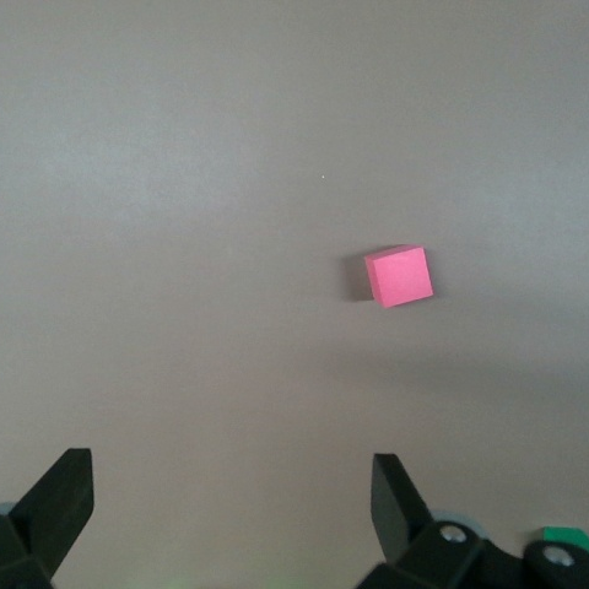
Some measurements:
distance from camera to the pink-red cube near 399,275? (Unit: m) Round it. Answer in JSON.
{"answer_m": 0.56}
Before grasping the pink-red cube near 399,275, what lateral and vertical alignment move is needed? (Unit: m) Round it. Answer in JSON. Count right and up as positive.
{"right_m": 0.17, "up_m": 0.06}
